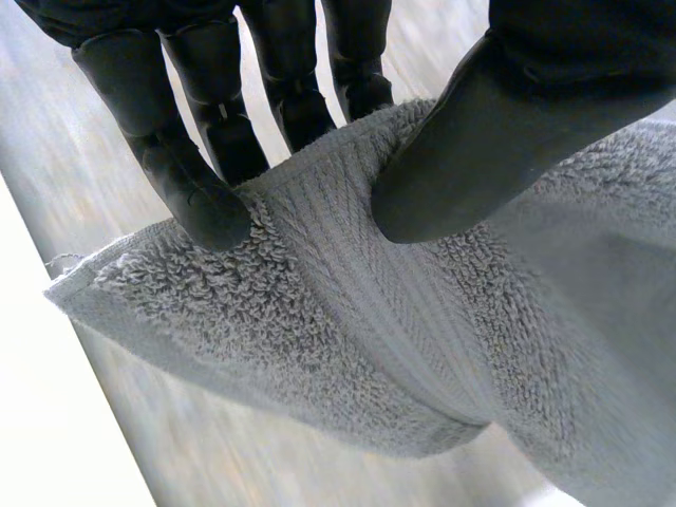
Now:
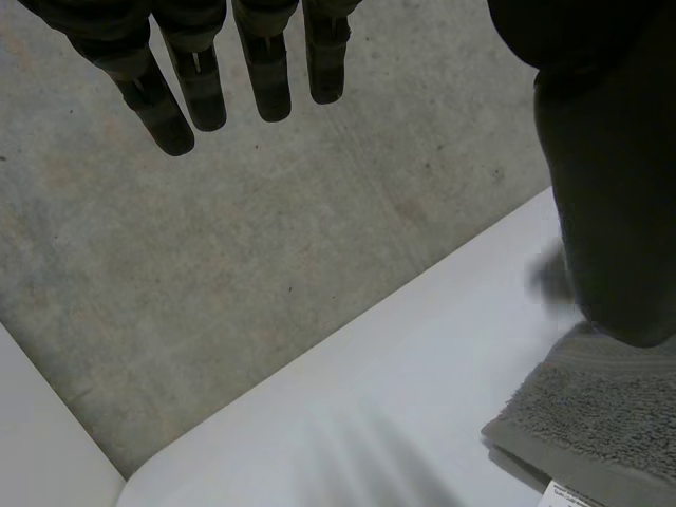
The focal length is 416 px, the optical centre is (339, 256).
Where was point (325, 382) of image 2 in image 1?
out of view
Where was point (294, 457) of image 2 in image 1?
out of view
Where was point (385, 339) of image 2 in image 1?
out of view
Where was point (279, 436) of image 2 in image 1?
out of view
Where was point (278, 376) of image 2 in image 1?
out of view
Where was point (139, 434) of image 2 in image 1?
out of view
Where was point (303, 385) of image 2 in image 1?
out of view
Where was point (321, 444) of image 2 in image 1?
out of view
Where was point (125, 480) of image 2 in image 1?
out of view
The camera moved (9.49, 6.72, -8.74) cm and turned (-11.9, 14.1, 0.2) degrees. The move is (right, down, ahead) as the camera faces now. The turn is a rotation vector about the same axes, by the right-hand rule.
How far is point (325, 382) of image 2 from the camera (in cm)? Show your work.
Same point in image 1: out of view, so can't triangulate
Estimated depth ≈ 52.2 cm
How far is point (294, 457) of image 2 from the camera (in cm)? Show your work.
Same point in image 1: out of view, so can't triangulate
Estimated depth ≈ 40.3 cm
